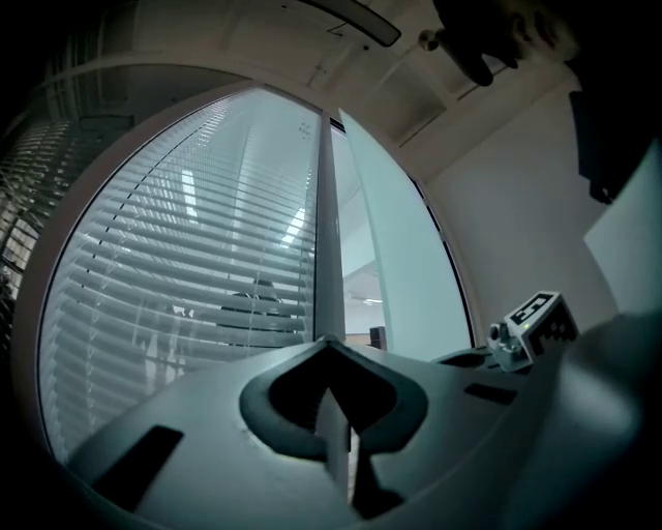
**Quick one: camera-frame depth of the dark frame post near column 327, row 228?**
0.304 m or so.

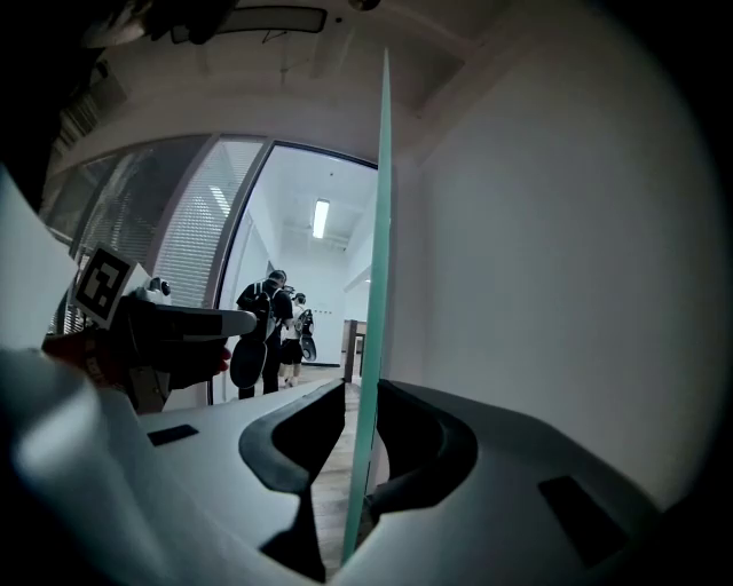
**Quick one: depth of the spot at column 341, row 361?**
4.379 m or so.

